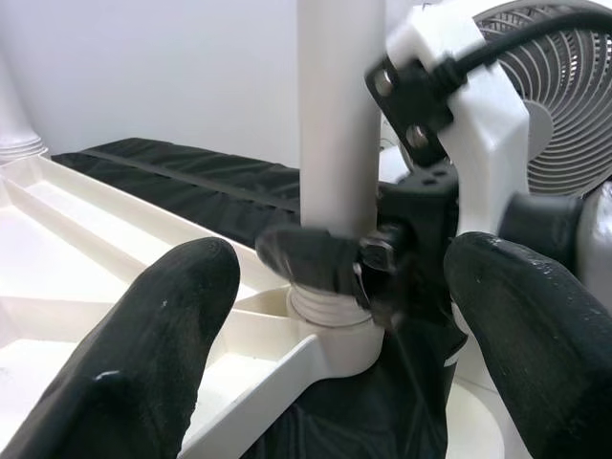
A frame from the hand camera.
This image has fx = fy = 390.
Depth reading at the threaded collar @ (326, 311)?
Around 18.8cm.
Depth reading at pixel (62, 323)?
Around 21.7cm.
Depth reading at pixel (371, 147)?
Around 16.9cm.
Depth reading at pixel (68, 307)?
Around 21.8cm.
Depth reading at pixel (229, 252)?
Around 9.6cm.
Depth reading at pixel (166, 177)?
Around 43.8cm.
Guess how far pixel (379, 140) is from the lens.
Around 17.3cm.
